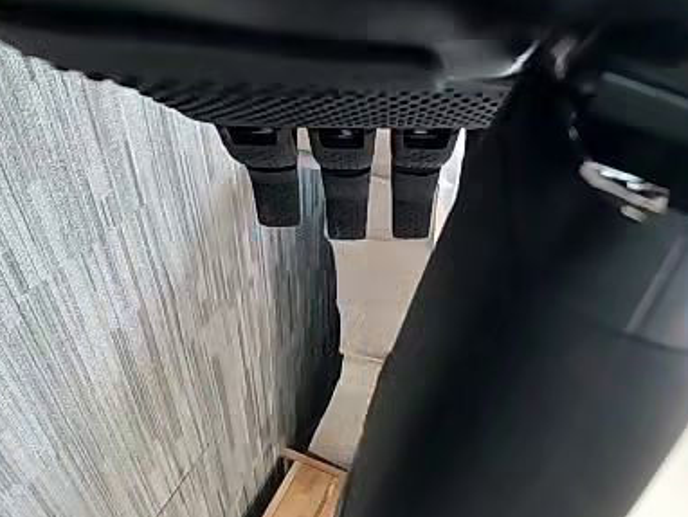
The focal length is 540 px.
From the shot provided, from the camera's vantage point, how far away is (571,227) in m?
0.059

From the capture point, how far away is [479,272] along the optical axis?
67mm

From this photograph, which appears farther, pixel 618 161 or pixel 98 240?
pixel 98 240

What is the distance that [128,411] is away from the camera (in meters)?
1.431

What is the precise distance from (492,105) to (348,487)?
6.7 centimetres

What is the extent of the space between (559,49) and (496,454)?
0.050 metres

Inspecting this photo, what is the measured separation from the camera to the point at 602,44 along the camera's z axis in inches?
2.22

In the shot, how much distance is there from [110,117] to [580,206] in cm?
110.9

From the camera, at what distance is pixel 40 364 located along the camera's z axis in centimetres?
109.9

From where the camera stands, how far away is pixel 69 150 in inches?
38.53

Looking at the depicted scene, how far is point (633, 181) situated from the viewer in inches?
2.28

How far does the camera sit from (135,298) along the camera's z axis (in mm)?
1299

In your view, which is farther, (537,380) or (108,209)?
(108,209)

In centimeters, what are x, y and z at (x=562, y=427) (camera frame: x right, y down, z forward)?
(2.6, 2.0, 6.5)

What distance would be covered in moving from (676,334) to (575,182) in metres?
0.020

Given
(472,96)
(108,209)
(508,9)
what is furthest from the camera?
(108,209)

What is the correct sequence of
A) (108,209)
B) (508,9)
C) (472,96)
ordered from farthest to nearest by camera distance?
(108,209) → (472,96) → (508,9)

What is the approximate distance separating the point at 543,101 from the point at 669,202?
0.018 metres

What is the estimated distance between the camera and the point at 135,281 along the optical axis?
4.197 feet

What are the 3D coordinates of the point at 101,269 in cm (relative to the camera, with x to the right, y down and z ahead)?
(-48.8, 2.1, 115.9)

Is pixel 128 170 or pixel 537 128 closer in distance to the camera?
pixel 537 128

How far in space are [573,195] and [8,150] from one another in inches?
39.09

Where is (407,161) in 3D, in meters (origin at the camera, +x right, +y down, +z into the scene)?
(0.017, -0.026, 0.145)
